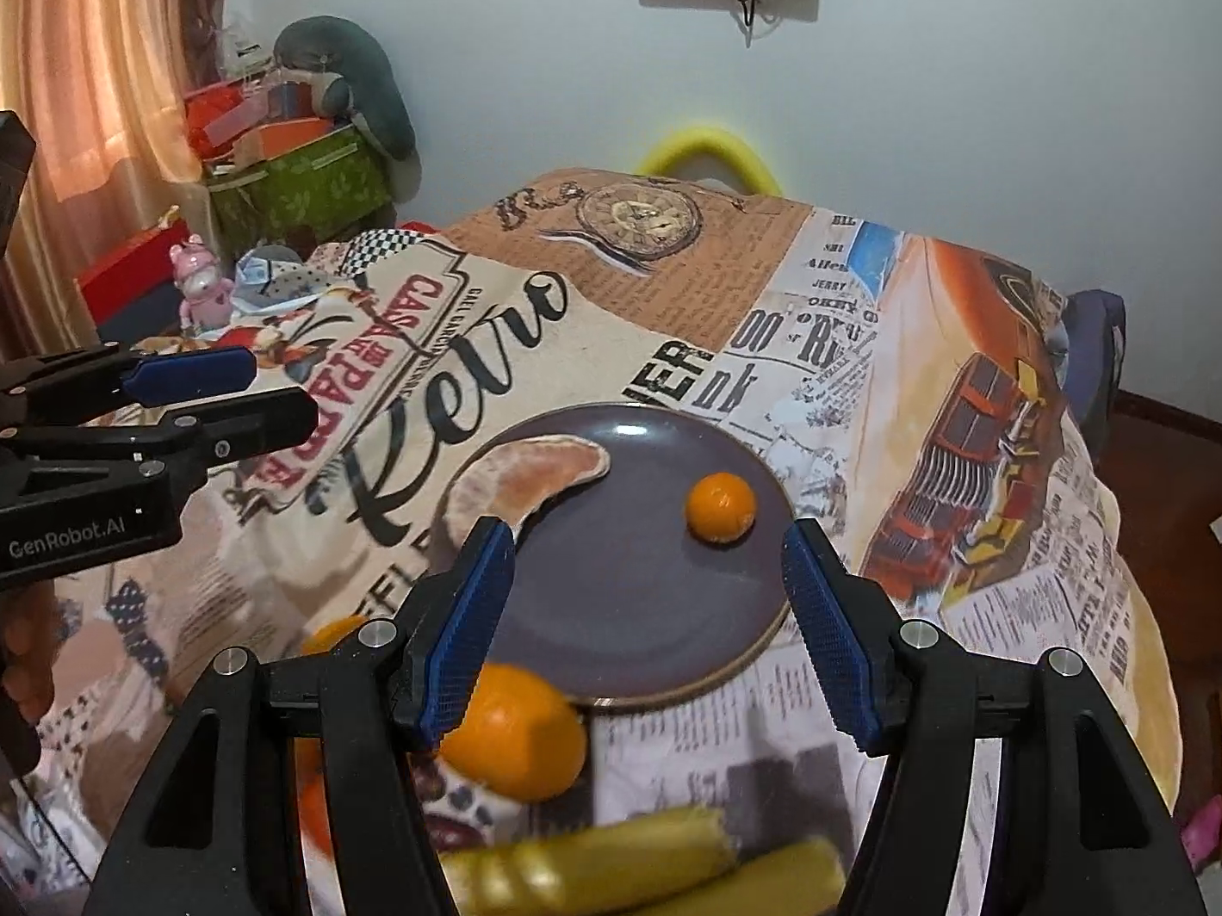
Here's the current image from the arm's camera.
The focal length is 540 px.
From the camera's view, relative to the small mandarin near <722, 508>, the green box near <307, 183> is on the left.
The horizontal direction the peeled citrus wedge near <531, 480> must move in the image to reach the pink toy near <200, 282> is left.
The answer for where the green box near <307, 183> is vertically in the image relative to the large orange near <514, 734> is up.
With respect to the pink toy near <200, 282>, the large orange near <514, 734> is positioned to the right in the frame.
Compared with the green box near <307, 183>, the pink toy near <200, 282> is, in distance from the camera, closer.
